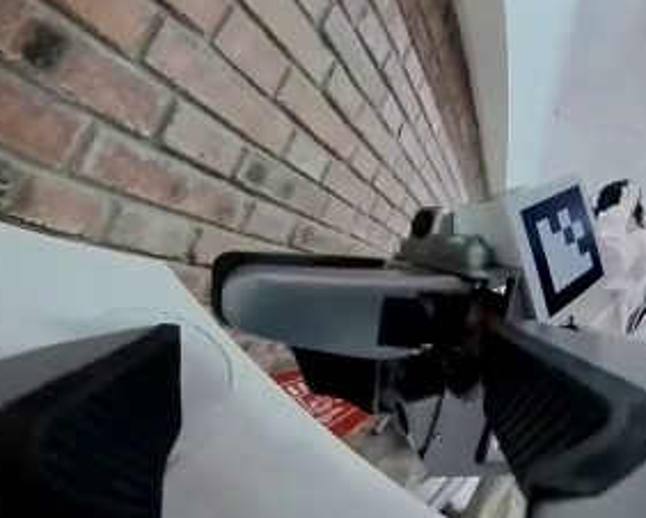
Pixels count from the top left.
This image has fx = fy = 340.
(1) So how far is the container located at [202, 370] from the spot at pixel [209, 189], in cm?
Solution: That's roughly 21.4 cm.
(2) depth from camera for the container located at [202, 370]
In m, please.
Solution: Its depth is about 0.276 m.
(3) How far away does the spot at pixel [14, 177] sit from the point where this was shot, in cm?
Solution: Close to 22.8 cm.
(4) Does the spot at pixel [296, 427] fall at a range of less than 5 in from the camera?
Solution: No.
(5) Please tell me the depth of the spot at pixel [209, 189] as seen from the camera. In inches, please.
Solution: Maybe 15.7 in.
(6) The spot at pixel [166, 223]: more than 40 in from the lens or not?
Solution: No.
